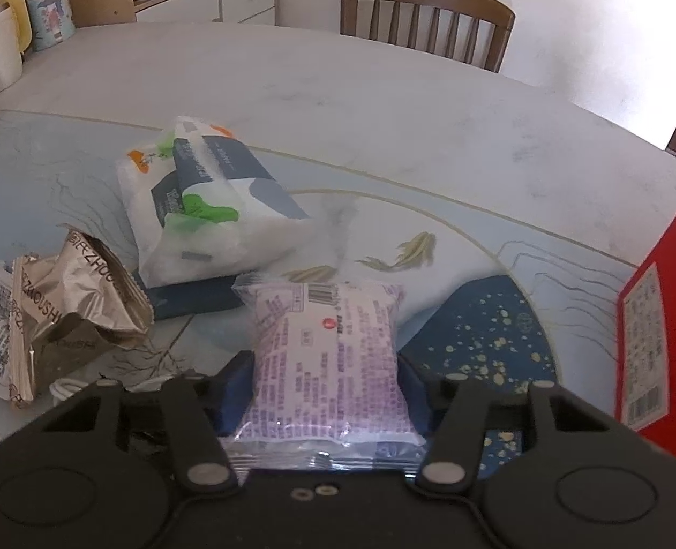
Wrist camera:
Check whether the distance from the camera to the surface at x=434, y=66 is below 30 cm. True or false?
False
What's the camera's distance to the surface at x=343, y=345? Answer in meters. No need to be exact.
0.12 m
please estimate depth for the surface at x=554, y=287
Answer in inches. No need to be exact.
9 in
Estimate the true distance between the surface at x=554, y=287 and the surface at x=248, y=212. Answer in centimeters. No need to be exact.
19 cm
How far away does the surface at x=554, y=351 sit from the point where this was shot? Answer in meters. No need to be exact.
0.19 m
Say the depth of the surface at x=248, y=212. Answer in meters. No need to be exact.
0.19 m
